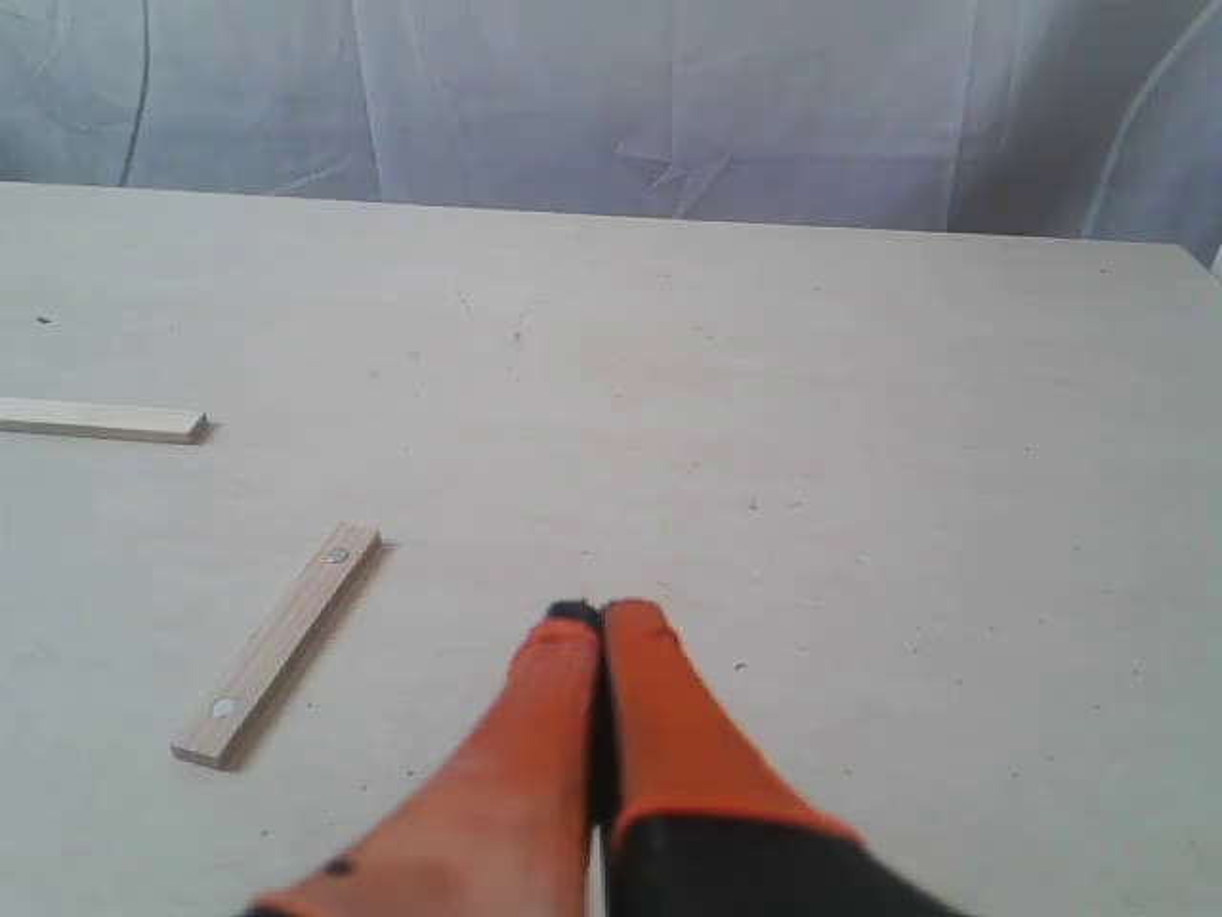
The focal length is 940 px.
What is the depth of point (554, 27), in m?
0.702
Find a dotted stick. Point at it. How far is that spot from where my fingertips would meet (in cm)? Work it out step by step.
Where the fingertips would meet: at (604, 667), depth ≈ 12.0 cm
Dotted stick: at (279, 644), depth ≈ 34.2 cm
Forward = object depth - fingertip depth = 34.2 - 12.0 = 22.2 cm
Right of the fingertips ≈ -11.8 cm
Down from the fingertips ≈ 5.0 cm
Total distance = √(forward² + right² + down²) = √(22.2² + (-11.8)² + 5.0²) = 25.6 cm
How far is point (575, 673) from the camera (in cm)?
9.5
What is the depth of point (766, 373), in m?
0.511
